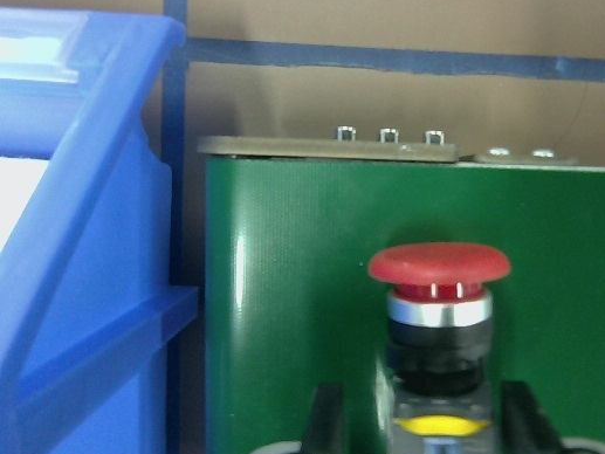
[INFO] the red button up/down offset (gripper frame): up: 4.6 centimeters
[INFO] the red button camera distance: 14.7 centimeters
